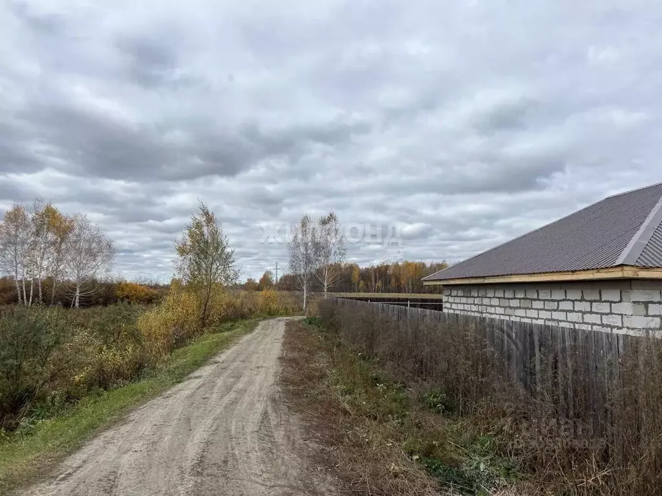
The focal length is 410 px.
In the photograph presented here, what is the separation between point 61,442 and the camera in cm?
540

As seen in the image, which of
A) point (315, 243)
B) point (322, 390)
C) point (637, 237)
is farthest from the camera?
point (315, 243)

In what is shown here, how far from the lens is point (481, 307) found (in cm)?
1012

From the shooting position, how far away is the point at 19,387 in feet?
28.1

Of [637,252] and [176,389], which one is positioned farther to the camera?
[176,389]

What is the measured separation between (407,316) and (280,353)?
4597 millimetres

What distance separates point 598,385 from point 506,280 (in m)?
3.92

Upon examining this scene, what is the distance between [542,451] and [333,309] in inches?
632

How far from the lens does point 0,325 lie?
30.1 ft

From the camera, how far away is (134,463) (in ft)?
14.9

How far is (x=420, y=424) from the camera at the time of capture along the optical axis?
19.8 ft

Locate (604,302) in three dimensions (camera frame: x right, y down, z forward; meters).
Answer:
(3.99, 0.80, 5.97)

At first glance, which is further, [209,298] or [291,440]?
[209,298]

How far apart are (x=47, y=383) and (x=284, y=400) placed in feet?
19.2

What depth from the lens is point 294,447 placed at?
16.6 ft

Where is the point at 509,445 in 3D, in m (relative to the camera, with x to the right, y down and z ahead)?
(2.07, 2.29, 4.74)

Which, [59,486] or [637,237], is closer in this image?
[59,486]

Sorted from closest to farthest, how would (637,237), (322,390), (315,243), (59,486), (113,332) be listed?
(59,486) < (637,237) < (322,390) < (113,332) < (315,243)

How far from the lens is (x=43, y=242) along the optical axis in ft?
108

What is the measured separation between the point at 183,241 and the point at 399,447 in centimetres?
1818

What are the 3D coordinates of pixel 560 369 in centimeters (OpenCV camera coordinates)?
(281, 148, 499)

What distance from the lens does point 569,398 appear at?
4.84 metres

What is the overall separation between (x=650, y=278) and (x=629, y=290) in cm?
30
